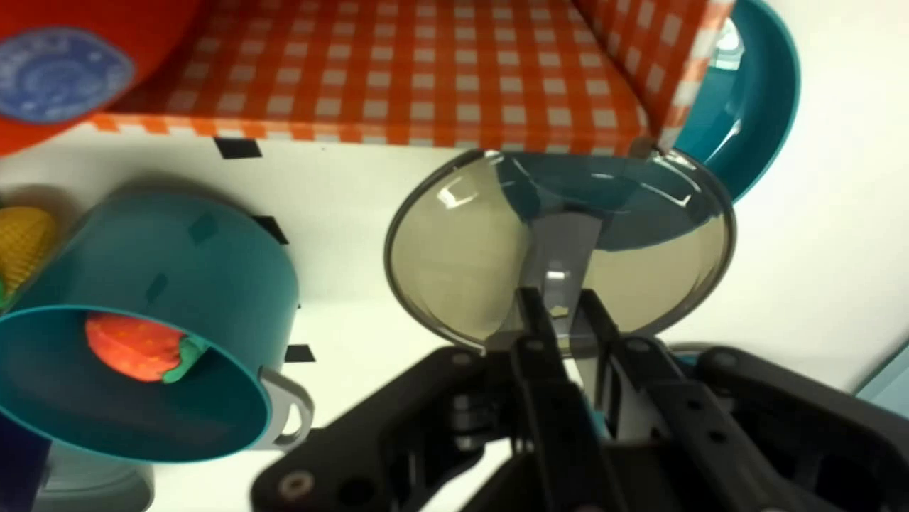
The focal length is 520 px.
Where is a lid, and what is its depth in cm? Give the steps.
Pixel: (626, 221)
Edge pixels: (385, 250), (732, 250)
Apparent span = 732 − 385 = 347 px
True span ≈ 10.7 cm
Depth = focal length × true span / apparent span = 520 × 10.7 / 347 = 16.0 cm
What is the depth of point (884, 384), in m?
0.346
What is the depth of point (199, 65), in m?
0.127
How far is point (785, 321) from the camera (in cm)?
32.2
